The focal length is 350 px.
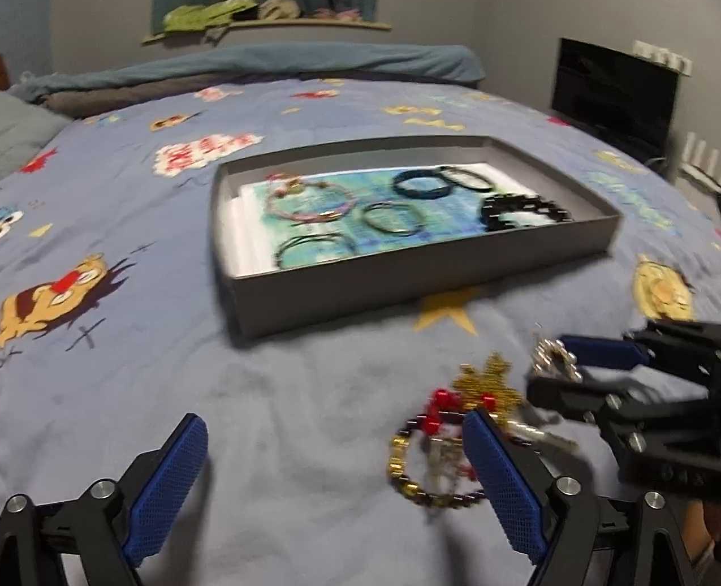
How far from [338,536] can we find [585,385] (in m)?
0.125

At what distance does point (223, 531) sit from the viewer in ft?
0.320

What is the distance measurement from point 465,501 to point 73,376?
0.625 feet

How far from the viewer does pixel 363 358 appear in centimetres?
16.0

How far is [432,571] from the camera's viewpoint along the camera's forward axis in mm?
101

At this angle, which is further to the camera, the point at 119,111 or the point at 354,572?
the point at 119,111

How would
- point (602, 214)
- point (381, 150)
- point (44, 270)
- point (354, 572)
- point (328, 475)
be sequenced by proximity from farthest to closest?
point (381, 150)
point (602, 214)
point (44, 270)
point (328, 475)
point (354, 572)

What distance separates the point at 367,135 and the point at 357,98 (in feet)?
1.206

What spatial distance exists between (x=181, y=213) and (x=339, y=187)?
0.137 metres

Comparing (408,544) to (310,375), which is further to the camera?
(310,375)

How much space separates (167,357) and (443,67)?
1.413 m

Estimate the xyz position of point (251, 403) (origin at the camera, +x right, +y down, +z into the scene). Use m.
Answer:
(-0.045, 0.046, 0.135)

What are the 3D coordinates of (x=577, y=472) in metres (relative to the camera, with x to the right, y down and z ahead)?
(0.112, 0.087, 0.134)

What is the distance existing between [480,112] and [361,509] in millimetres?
819

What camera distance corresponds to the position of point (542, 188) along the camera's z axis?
0.304 m

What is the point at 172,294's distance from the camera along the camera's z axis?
0.177 meters

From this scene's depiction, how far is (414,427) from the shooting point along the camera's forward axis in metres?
0.144

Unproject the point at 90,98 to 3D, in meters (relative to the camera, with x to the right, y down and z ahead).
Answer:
(-0.862, -0.674, 0.753)

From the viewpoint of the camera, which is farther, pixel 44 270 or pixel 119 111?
pixel 119 111

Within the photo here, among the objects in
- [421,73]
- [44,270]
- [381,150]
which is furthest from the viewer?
[421,73]

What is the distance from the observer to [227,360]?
148 millimetres

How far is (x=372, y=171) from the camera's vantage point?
12.88 inches

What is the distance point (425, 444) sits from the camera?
14.1cm
